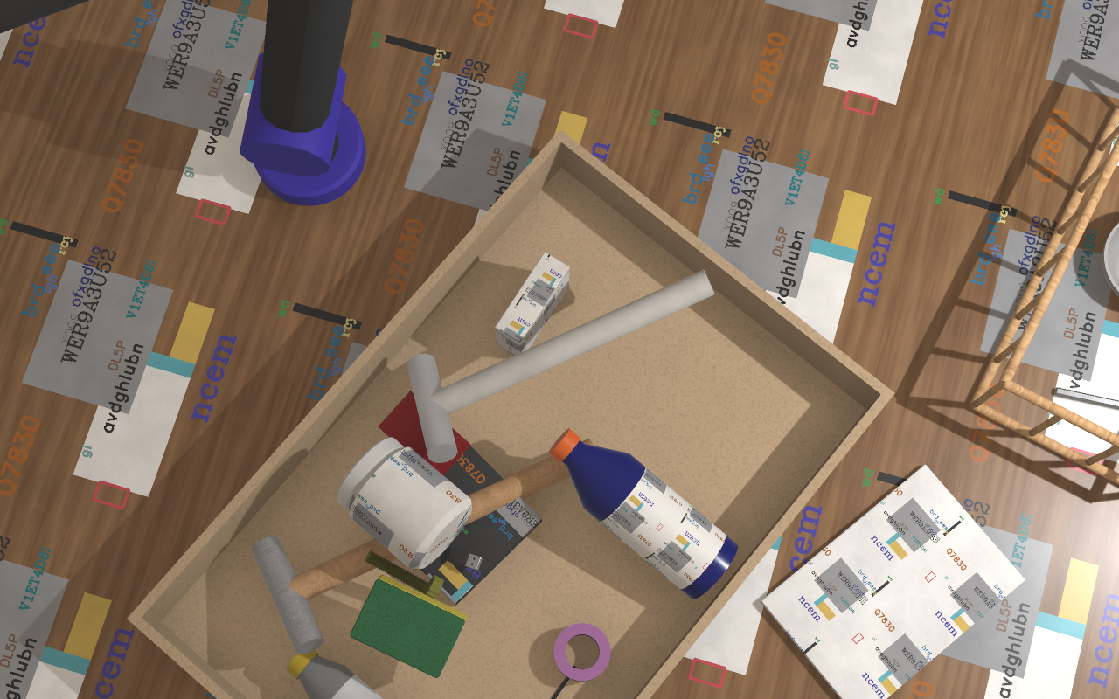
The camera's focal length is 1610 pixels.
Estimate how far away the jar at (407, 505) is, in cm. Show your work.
True size ≈ 11.0 cm
Edge pixels: (357, 462), (450, 542)
Size in the image = √((450 − 357)² + (542 − 462)²) = 123 px
Distance from the camera = focal length × true size ÷ size in the image = 1610 × 11.0 ÷ 123 = 144.0 cm
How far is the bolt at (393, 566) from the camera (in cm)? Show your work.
True size ≈ 7.3 cm
Edge pixels: (368, 554), (440, 590)
Size in the image = √((440 − 368)² + (590 − 554)²) = 80 px
Distance from the camera = focal length × true size ÷ size in the image = 1610 × 7.3 ÷ 80 = 146.9 cm
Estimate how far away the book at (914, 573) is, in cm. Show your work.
True size ≈ 20.5 cm
Edge pixels: (810, 661), (976, 522)
Size in the image = √((976 − 810)² + (661 − 522)²) = 217 px
Distance from the camera = focal length × true size ÷ size in the image = 1610 × 20.5 ÷ 217 = 152.1 cm
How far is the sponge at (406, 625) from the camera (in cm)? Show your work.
True size ≈ 8.6 cm
Edge pixels: (364, 605), (453, 647)
Size in the image = √((453 − 364)² + (647 − 605)²) = 98 px
Distance from the camera = focal length × true size ÷ size in the image = 1610 × 8.6 ÷ 98 = 141.3 cm
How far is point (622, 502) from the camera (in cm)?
143.4
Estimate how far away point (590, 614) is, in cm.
149.7
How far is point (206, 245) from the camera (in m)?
1.580
